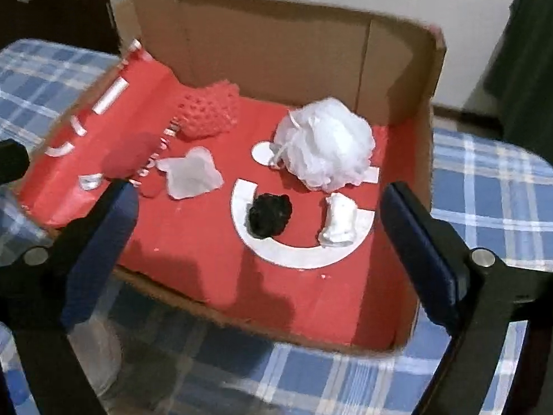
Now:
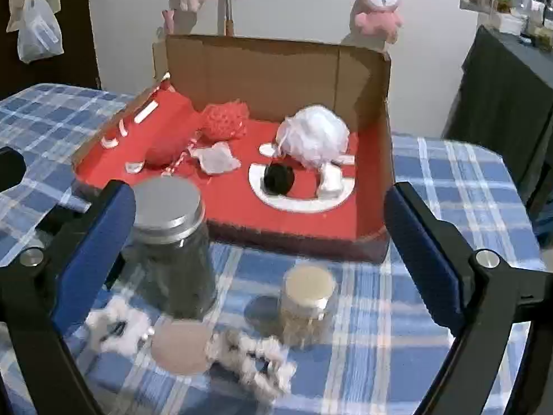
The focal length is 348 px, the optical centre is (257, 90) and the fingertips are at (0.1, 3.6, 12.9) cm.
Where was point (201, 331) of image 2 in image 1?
out of view
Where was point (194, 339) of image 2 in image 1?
out of view
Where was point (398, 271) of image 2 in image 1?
[402, 364]
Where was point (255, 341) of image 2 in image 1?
out of view
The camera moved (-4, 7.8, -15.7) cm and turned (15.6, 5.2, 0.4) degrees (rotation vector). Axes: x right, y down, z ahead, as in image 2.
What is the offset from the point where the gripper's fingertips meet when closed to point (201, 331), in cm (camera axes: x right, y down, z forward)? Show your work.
Match in image 1: out of view, so can't triangulate
Depth by eye ≈ 23.4 cm
Right of the camera ≈ -4.6 cm
Down from the camera ≈ 19.8 cm
From the fingertips = (right, down, depth) − fingertips = (-4.6, 19.8, 23.4) − (0.1, 3.6, 12.9) = (-4.7, 16.2, 10.5) cm
Is that point where the fingertips would close? no
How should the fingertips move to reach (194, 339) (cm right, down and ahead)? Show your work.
Match in image 1: out of view, so can't triangulate
Depth by eye ≈ 22.6 cm
Right of the camera ≈ -5.1 cm
Down from the camera ≈ 20.2 cm
From the fingertips = (right, down, depth) − fingertips = (-5.1, 20.2, 22.6) − (0.1, 3.6, 12.9) = (-5.2, 16.6, 9.7) cm
Is that point where the fingertips would close? no
